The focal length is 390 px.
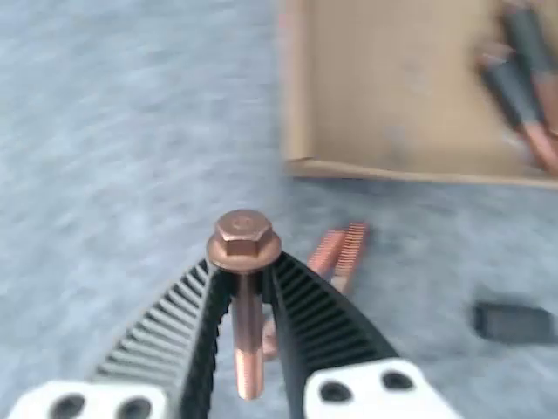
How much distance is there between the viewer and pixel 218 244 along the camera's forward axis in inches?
4.43

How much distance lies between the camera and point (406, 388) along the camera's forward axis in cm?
7.6

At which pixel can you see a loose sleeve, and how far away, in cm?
(513, 322), 18.9 cm

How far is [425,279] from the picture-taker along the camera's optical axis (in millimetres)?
194

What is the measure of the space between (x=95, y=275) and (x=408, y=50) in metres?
0.200

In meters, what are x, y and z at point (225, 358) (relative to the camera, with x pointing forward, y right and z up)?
(0.193, -0.026, -0.072)

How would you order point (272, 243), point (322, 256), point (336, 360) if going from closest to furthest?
1. point (336, 360)
2. point (272, 243)
3. point (322, 256)

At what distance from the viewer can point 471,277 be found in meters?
0.193

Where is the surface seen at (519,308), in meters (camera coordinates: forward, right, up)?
(0.188, 0.115, -0.046)

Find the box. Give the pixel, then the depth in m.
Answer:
(384, 87), 0.208 m

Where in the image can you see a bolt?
[245, 243]

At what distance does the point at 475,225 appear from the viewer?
0.644 feet

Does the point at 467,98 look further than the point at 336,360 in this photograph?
Yes

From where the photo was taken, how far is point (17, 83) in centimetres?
21.3

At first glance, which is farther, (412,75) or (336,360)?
(412,75)

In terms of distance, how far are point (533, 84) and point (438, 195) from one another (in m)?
0.070

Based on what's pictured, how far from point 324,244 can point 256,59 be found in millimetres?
104

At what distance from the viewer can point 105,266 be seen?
200 mm

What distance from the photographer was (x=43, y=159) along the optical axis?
20.7 centimetres

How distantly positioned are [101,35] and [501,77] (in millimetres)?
209
